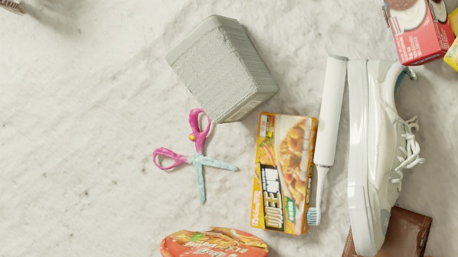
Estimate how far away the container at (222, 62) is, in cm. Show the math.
Opposite edges: (193, 28), (254, 109)
Real span across the view ≈ 13.1 cm
Span in the image = √((254 - 193)² + (109 - 28)²) = 101 px
Focal length ≈ 700 px
Depth = focal length × real span / span in the image = 700 × 13.1 / 101 = 90.8 cm
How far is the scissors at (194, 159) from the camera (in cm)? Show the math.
Opposite edges: (152, 152), (205, 200)
Real span across the view ≈ 9.9 cm
Span in the image = √((205 - 152)² + (200 - 152)²) = 72 px
Depth = focal length × real span / span in the image = 700 × 9.9 / 72 = 96.2 cm
